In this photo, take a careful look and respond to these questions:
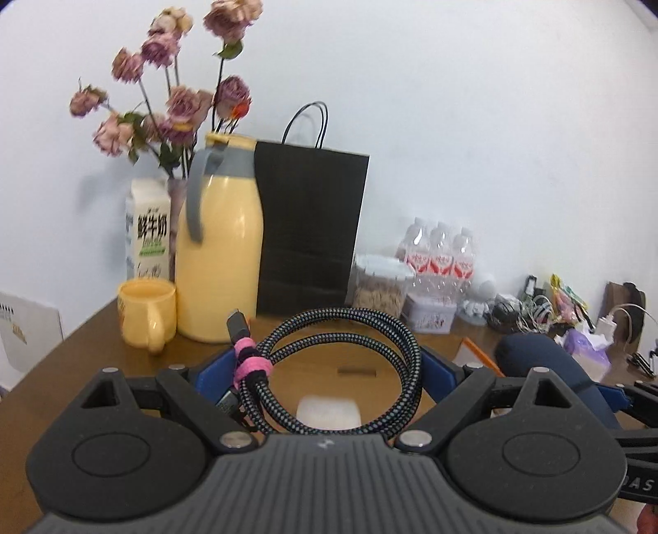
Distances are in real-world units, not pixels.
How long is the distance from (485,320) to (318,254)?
48.2 centimetres

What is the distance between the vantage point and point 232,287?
17.35 inches

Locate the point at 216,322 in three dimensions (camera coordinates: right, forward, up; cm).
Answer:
(-16.7, 44.0, -7.1)

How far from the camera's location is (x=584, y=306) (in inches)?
29.60

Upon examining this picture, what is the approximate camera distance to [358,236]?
0.688m

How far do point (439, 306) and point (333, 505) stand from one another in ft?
2.020

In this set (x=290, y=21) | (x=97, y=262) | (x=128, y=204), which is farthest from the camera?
(x=97, y=262)

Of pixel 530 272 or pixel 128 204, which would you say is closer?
pixel 128 204

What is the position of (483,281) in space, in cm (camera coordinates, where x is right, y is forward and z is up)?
(38.5, 68.7, -1.5)

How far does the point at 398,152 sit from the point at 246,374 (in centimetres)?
63.4

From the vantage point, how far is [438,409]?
0.072 metres

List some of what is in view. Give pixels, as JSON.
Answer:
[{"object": "coiled braided cable", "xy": [341, 370]}]

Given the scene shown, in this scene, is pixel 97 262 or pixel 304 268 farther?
pixel 97 262

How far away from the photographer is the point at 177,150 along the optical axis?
484mm

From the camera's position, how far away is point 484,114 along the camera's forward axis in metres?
0.623

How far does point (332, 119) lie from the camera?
608 mm

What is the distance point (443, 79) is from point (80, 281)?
1075 millimetres

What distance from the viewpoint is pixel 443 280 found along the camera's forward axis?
0.678 meters
